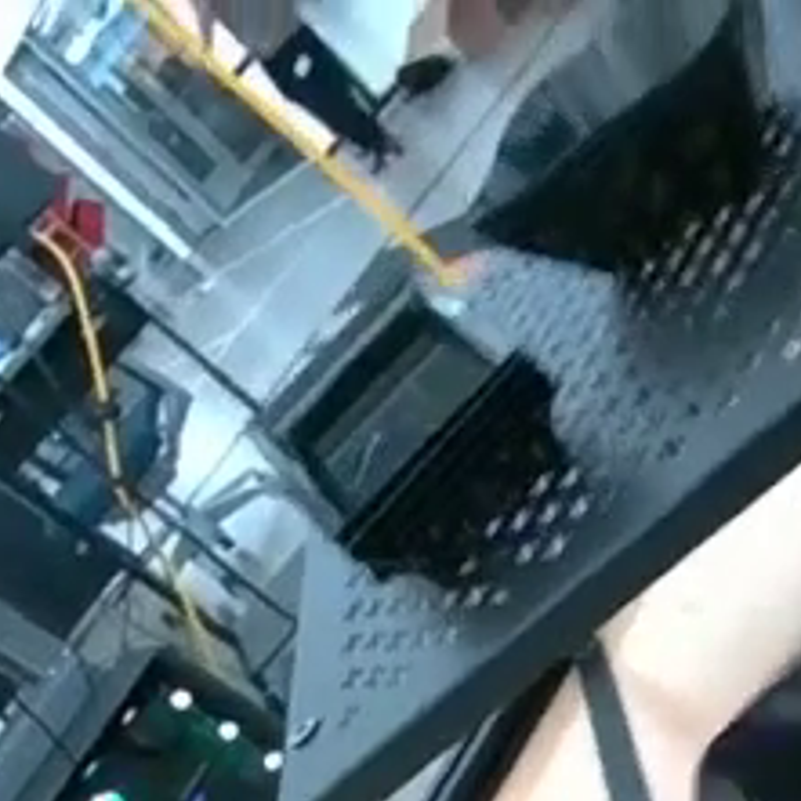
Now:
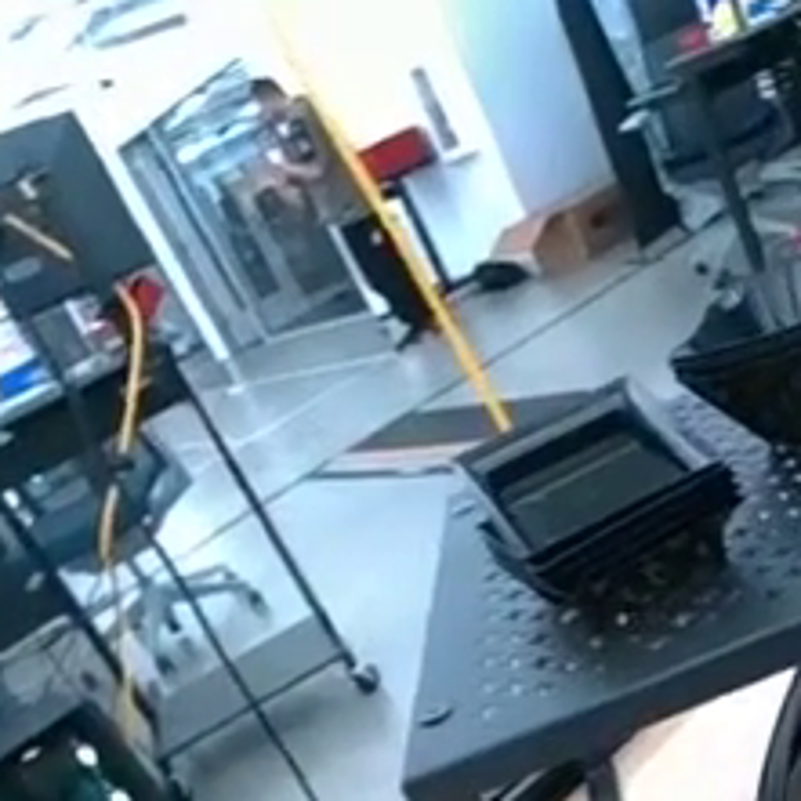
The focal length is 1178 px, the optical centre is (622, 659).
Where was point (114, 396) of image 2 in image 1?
[75, 346]
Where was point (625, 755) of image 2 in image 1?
[607, 629]
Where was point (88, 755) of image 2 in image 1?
[182, 698]
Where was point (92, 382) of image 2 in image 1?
[48, 339]
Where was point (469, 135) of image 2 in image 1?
out of view
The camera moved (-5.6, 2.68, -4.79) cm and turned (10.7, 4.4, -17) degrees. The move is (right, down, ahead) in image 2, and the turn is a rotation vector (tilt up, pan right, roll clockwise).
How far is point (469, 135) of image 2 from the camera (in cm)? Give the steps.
In image 1: out of view, so can't triangulate
Estimated depth ≈ 539.8 cm
